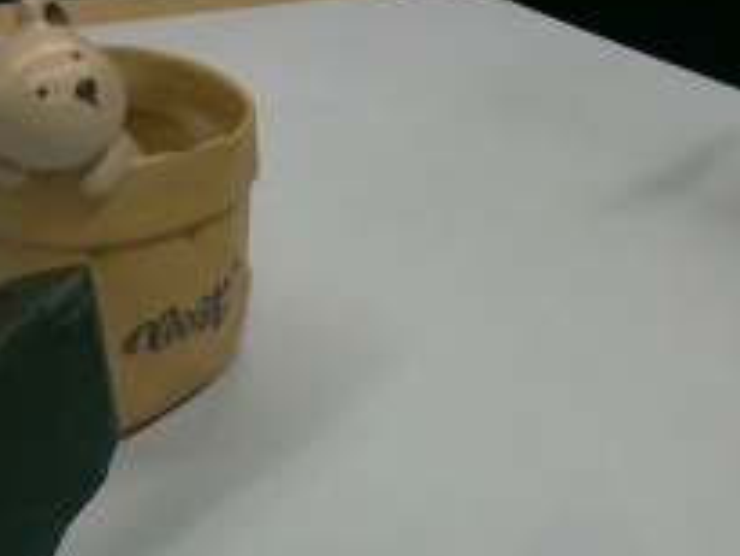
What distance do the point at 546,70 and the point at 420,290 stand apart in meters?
0.317

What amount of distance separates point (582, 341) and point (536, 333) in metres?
0.018

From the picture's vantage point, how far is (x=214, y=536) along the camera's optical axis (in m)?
0.187

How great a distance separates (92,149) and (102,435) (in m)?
0.087

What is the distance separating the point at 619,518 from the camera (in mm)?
210

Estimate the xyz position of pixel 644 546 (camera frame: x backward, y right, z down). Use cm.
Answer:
(-20.2, 7.4, 7.3)

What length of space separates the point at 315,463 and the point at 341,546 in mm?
28

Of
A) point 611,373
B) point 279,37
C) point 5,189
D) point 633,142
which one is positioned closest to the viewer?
point 5,189

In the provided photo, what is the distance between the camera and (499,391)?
0.813 feet

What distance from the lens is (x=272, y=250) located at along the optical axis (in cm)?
29.7

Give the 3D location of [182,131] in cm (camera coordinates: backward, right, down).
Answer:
(-22.9, -5.2, -4.1)

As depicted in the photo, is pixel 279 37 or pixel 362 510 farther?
pixel 279 37

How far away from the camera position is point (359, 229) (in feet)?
1.047

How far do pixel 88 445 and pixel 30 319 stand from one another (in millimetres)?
16

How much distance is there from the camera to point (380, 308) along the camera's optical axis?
276mm

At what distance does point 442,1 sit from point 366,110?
0.268 metres

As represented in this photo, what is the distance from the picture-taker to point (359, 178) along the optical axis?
35.8cm

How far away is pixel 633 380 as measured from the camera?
0.866 ft

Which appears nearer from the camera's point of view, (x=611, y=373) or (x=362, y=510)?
(x=362, y=510)

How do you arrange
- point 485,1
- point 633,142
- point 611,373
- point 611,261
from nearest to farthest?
point 611,373 < point 611,261 < point 633,142 < point 485,1

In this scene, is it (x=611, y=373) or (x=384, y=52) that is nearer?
(x=611, y=373)

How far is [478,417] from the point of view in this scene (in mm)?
237

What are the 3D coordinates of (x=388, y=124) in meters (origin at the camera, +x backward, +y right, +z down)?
(-0.414, 0.010, -0.080)
